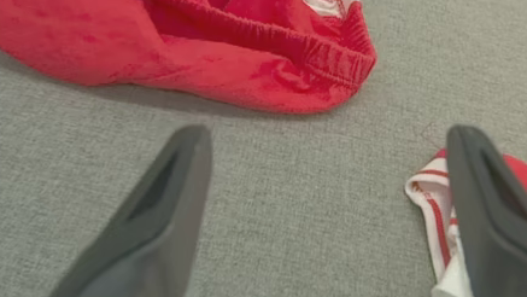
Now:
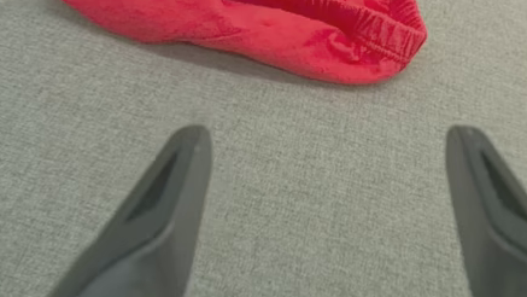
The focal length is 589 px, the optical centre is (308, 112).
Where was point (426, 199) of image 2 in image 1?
[381, 228]
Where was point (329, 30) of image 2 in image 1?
[277, 61]
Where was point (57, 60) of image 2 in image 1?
out of view
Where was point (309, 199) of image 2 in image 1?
[259, 238]
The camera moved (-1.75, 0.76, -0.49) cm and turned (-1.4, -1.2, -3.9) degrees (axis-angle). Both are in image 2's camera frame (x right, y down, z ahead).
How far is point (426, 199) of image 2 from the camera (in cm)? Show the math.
Match in image 1: (381, 228)
Lens distortion: small
Corrected for the turn = (381, 228) rotated by (1.4, 1.2, 3.9) degrees = (386, 219)
Disparity in x = 386 - 426 = -40 px
Pixels from centre = 386 - 308 = 78 px
Depth = (focal length * move right - pixels from centre * move ahead) / disparity = (589 * (-1.75) - 78 * (-0.49)) / (-40) = (-1030.75 - (-38.22)) / (-40) = -992.53 / (-40) = 24.8 cm
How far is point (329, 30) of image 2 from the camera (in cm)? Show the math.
Match in image 1: (277, 61)
Lens distortion: small
Corrected for the turn = (277, 61) rotated by (1.4, 1.2, 3.9) degrees = (293, 45)
Disparity in x = 293 - 329 = -36 px
Pixels from centre = 293 - 308 = -15 px
Depth = (focal length * move right - pixels from centre * move ahead) / disparity = (589 * (-1.75) - (-15) * (-0.49)) / (-36) = (-1030.75 - 7.35) / (-36) = -1038.1 / (-36) = 28.8 cm
